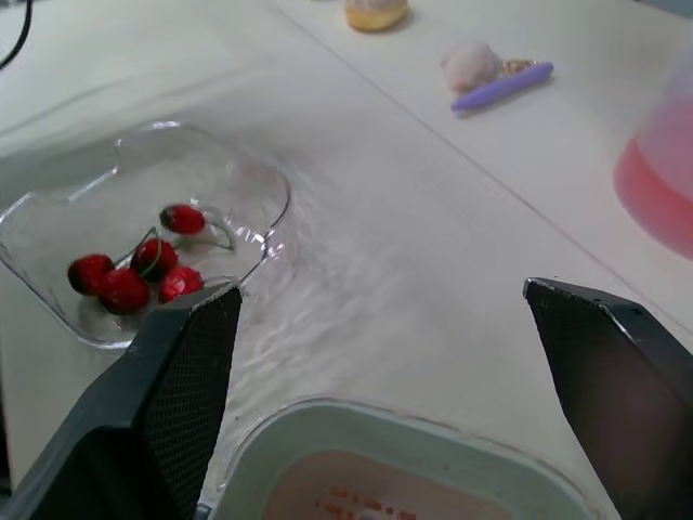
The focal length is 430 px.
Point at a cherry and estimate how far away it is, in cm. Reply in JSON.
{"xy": [88, 270], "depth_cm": 29.0}
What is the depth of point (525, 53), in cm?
47.7
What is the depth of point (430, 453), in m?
0.17
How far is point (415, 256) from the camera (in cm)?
31.3
